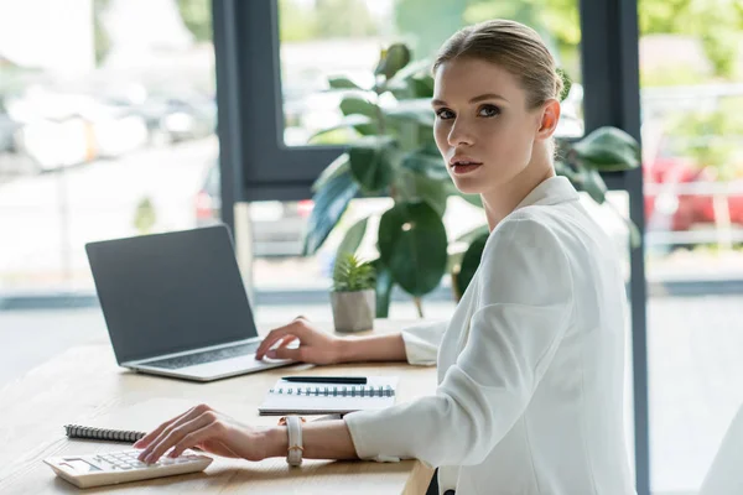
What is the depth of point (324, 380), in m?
2.32
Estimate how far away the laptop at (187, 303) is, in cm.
261.6
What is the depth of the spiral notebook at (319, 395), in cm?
222.9
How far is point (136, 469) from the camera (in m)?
1.93
